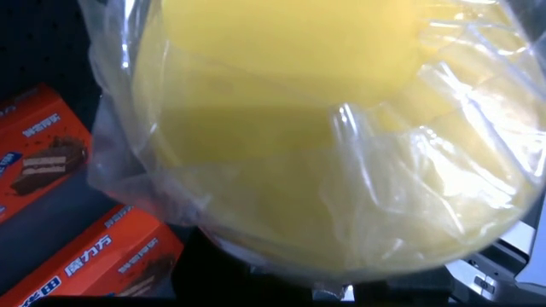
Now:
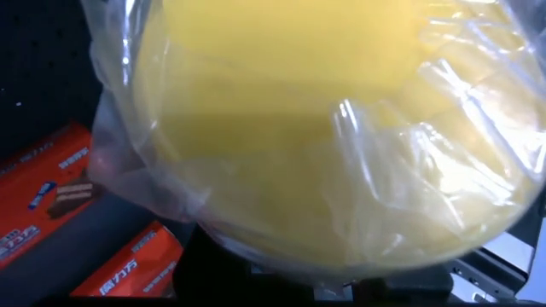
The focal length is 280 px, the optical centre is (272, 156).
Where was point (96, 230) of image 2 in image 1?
[71, 209]
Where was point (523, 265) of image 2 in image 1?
[524, 247]
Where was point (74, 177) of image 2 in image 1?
[43, 148]
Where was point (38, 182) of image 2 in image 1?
[1, 151]
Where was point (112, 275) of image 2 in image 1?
[80, 253]
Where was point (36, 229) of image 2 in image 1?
[1, 207]
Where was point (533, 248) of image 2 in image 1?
[534, 230]
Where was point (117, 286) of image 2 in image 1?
[86, 265]
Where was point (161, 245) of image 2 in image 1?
[139, 220]
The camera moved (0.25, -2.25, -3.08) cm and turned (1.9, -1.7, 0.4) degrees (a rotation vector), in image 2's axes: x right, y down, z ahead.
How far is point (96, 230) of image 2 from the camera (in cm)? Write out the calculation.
Same point in image 1: (71, 209)
Lens distortion: small
Without the rotation = (71, 209) rotated by (-1.9, 1.7, -0.4) degrees = (82, 219)
Parallax in x = 82 - 96 = -14 px
Pixels from centre = 82 - 272 = -190 px
Depth = (focal length · move right - pixels from centre · move ahead) / parallax = (280 · 0.25 - (-190) · (-3.08)) / (-14) = (70 - 585.2) / (-14) = -515.2 / (-14) = 36.8 cm
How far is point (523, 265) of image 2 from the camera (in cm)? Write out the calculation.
Same point in image 1: (524, 247)
Lens distortion: small
Without the rotation = (524, 247) rotated by (-1.9, 1.7, -0.4) degrees = (543, 258)
Parallax in x = 543 - 523 = 20 px
Pixels from centre = 543 - 272 = 271 px
Depth = (focal length · move right - pixels from centre · move ahead) / parallax = (280 · 0.25 - 271 · (-3.08)) / 20 = (70 - (-834.68)) / 20 = 904.68 / 20 = 45.2 cm
